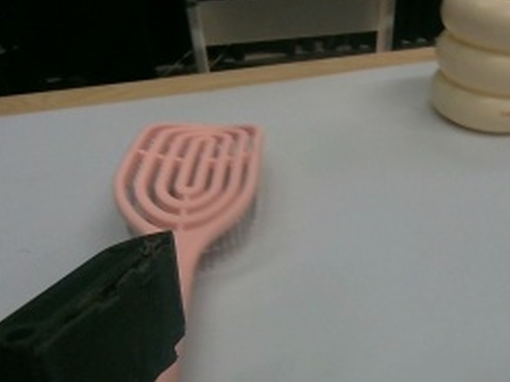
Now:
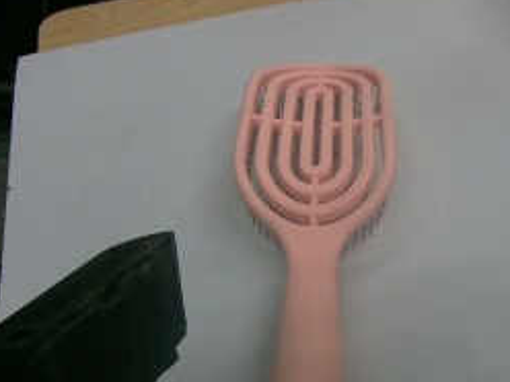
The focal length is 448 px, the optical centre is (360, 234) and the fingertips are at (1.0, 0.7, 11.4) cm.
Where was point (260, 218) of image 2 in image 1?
[132, 226]
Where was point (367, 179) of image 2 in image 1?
[231, 195]
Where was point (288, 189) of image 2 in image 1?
[162, 204]
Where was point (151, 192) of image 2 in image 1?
[43, 224]
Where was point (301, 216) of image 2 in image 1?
[169, 224]
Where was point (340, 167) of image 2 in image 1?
[210, 188]
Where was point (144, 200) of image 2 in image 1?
[35, 230]
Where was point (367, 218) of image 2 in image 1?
[229, 224]
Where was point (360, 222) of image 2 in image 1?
[223, 227]
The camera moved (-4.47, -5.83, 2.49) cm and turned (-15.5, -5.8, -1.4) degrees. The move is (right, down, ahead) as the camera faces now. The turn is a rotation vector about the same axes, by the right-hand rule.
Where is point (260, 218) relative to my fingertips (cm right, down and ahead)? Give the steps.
Match in image 1: (132, 226)
Lens distortion: small
Corrected for the turn = (132, 226) rotated by (15.5, 5.8, 1.4) degrees = (180, 99)
Parallax in y = 99 - 218 = -119 px
Pixels from centre = 99 - 234 = -135 px
Depth = (focal length * move down - pixels from centre * move ahead) / parallax = (448 * (-5.83) - (-135) * 2.49) / (-119) = (-2611.84 - (-336.15)) / (-119) = -2275.69 / (-119) = 19.1 cm
Right of the camera = (x - centre x) * depth / focal length = (260 - 360) * 19.1 / 448 = -4.3 cm
Down from the camera = (y - centre y) * depth / focal length = (218 - 234) * 19.1 / 448 = -0.7 cm
From the fingertips = (right, down, depth) - fingertips = (-4.3, -0.7, 19.1) - (1.0, 0.7, 11.4) = (-5.3, -1.4, 7.7) cm
Between the fingers? no
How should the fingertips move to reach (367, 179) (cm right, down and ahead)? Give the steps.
Match in image 1: (231, 195)
Lens distortion: small
Corrected for the turn = (231, 195) rotated by (15.5, 5.8, 1.4) degrees = (275, 66)
Parallax in y = 66 - 179 = -113 px
Pixels from centre = 66 - 234 = -168 px
Depth = (focal length * move down - pixels from centre * move ahead) / parallax = (448 * (-5.83) - (-168) * 2.49) / (-113) = (-2611.84 - (-418.32)) / (-113) = -2193.52 / (-113) = 19.4 cm
Right of the camera = (x - centre x) * depth / focal length = (367 - 360) * 19.4 / 448 = 0.3 cm
Down from the camera = (y - centre y) * depth / focal length = (179 - 234) * 19.4 / 448 = -2.4 cm
From the fingertips = (right, down, depth) - fingertips = (0.3, -2.4, 19.4) - (1.0, 0.7, 11.4) = (-0.7, -3.1, 8.0) cm
Between the fingers? no
